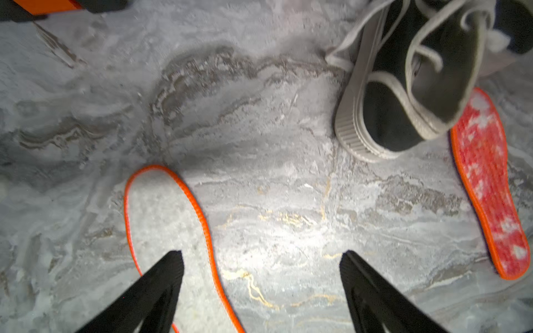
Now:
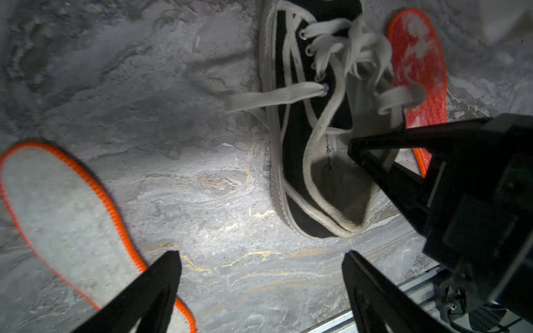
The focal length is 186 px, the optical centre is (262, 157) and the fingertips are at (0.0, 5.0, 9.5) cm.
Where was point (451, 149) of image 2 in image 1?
out of view
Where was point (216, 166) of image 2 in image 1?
[297, 204]
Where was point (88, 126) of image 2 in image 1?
[200, 157]
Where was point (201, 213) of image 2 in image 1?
[278, 247]
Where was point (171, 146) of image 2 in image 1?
[262, 182]
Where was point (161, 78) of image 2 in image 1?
[264, 124]
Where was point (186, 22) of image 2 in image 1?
[289, 83]
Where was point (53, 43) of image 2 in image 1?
[189, 90]
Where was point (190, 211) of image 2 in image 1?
[268, 244]
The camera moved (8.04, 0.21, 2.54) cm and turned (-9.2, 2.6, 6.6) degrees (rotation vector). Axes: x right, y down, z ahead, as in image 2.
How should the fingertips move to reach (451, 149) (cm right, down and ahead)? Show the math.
In image 1: out of view, so can't triangulate
Estimated depth ≈ 10.3 cm
Right of the camera = (x − centre x) × depth ÷ focal length = (451 − 262) × 10.3 ÷ 186 = 10.5 cm
Down from the camera = (y − centre y) × depth ÷ focal length = (149 − 157) × 10.3 ÷ 186 = -0.4 cm
From the fingertips = (right, down, depth) − fingertips = (10.5, -0.4, 10.3) − (0.0, 5.0, 9.5) = (10.5, -5.4, 0.8) cm
Between the fingers? no
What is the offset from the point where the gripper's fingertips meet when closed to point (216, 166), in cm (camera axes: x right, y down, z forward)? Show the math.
In image 1: (297, 204)
Lens distortion: small
Corrected for the turn = (297, 204) rotated by (9.2, -2.6, -6.6) degrees = (291, 169)
Disparity in x = 291 − 216 = 75 px
Pixels from centre = 291 − 262 = 29 px
Depth = (focal length × move right − pixels from centre × move ahead) ÷ disparity = (186 × 8.04 − 29 × 2.54) ÷ 75 = (1495.44 − 73.66) ÷ 75 = 1421.78 ÷ 75 = 19.0 cm
Right of the camera = (x − centre x) × depth ÷ focal length = (216 − 262) × 19.0 ÷ 186 = -4.7 cm
Down from the camera = (y − centre y) × depth ÷ focal length = (166 − 157) × 19.0 ÷ 186 = 0.9 cm
From the fingertips = (right, down, depth) − fingertips = (-4.7, 0.9, 19.0) − (0.0, 5.0, 9.5) = (-4.7, -4.1, 9.5) cm
Between the fingers? no
